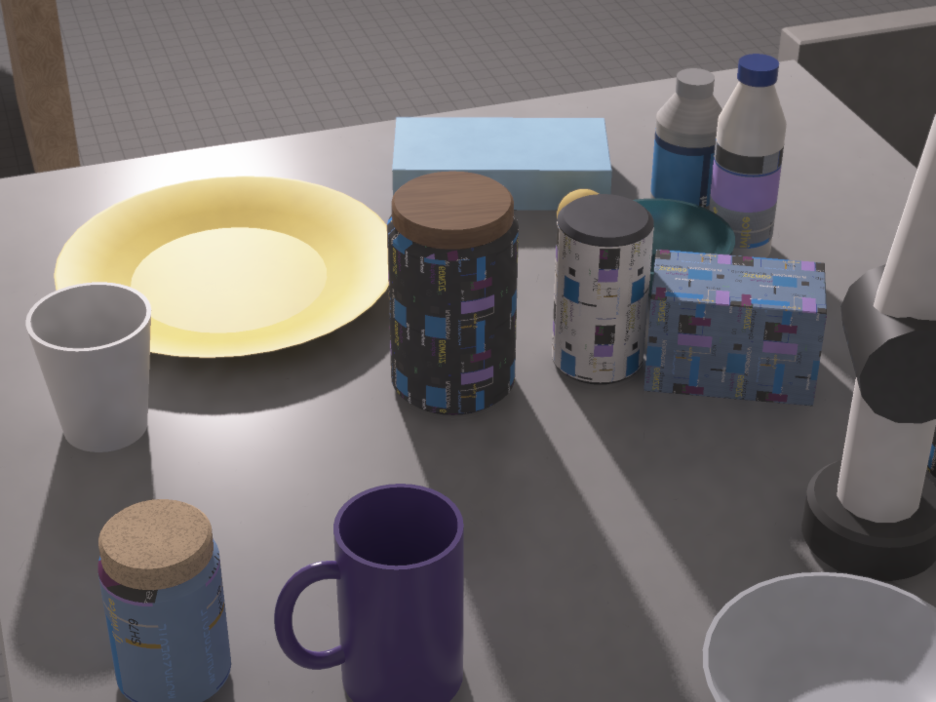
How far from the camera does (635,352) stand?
118.2cm

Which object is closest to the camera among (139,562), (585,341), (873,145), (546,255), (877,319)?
(139,562)

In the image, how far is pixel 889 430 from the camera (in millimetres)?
978

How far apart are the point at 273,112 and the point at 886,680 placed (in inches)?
88.60

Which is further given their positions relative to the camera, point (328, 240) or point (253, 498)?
point (328, 240)

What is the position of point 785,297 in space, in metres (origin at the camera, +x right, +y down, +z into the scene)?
(0.216, -0.036, 1.140)

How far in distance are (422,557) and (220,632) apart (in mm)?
120

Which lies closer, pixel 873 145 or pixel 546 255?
pixel 546 255

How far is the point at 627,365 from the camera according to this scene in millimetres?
1183

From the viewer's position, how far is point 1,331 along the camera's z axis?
1243 millimetres

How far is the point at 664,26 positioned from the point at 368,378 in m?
2.296

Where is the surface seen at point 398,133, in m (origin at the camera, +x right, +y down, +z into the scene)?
(-0.059, -0.184, 1.419)

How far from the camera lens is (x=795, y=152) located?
1.472 m

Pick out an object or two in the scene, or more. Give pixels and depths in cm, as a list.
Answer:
- box (735,327): 114.1 cm
- can (602,288): 113.9 cm

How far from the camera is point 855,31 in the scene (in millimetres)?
2656

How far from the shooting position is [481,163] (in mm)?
1376

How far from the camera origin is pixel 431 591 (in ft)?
2.901

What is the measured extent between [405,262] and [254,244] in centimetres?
27.3
